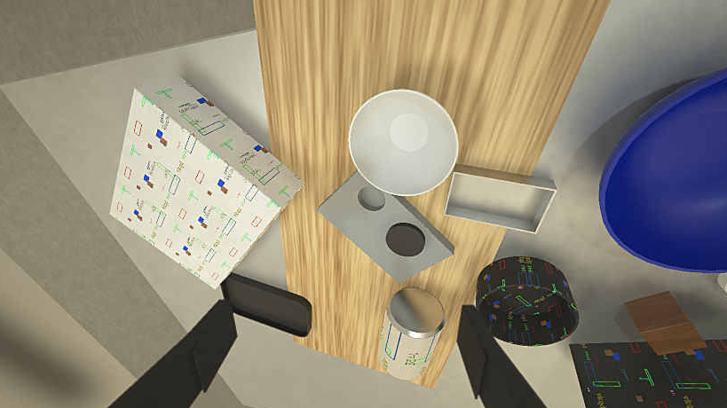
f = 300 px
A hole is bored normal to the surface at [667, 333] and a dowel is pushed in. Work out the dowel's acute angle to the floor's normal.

around 0°

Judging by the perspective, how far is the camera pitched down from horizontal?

around 53°

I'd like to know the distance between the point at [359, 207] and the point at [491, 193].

around 139 millimeters

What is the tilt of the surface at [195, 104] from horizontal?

around 90°

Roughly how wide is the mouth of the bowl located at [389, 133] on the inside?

around 93 millimeters

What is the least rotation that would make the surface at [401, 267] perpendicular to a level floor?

around 90°

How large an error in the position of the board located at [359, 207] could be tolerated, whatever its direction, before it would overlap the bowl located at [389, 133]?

around 16 millimeters

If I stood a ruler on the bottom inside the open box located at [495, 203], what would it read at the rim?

around 17 millimeters

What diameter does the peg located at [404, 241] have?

around 44 millimeters

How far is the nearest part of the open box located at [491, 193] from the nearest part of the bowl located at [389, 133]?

around 13 millimeters

